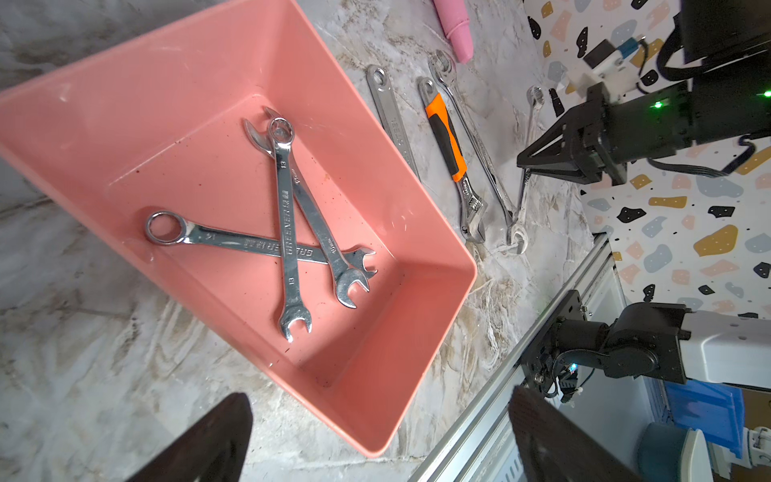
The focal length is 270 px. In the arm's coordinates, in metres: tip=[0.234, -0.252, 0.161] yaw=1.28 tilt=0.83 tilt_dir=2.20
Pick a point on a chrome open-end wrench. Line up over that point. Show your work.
Chrome open-end wrench: pixel (440, 61)
Where the gripper would land: (281, 346)
Error right in the picture ≈ 0.182 m
Error up in the picture ≈ 0.322 m
Picture right, in the arm's axes = (cos(yaw), sin(yaw)) = (cos(1.28), sin(1.28)) = (0.287, 0.958)
Picture up, in the arm's axes = (-sin(yaw), cos(yaw)) = (-0.958, 0.287)
Move = error right × picture right + error up × picture up = 0.182 × (0.287, 0.958) + 0.322 × (-0.958, 0.287) = (-0.256, 0.267) m
New position = tip + move = (0.234, -0.252) + (-0.256, 0.267) = (-0.022, 0.015) m
Length of the move = √((-0.256)² + 0.267²) = 0.370 m
Already lined up (within 0.02 m)? 0.370 ≥ 0.02, so no
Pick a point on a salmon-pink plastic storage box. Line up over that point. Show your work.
Salmon-pink plastic storage box: pixel (121, 131)
Where the gripper would land: (281, 346)
Error right in the picture ≈ -0.098 m
Error up in the picture ≈ 0.120 m
Picture right, in the arm's axes = (cos(yaw), sin(yaw)) = (cos(1.28), sin(1.28)) = (0.287, 0.958)
Picture up, in the arm's axes = (-sin(yaw), cos(yaw)) = (-0.958, 0.287)
Move = error right × picture right + error up × picture up = -0.098 × (0.287, 0.958) + 0.120 × (-0.958, 0.287) = (-0.143, -0.059) m
New position = tip + move = (0.234, -0.252) + (-0.143, -0.059) = (0.091, -0.311) m
Length of the move = √((-0.143)² + (-0.059)²) = 0.155 m
Already lined up (within 0.02 m)? 0.155 ≥ 0.02, so no
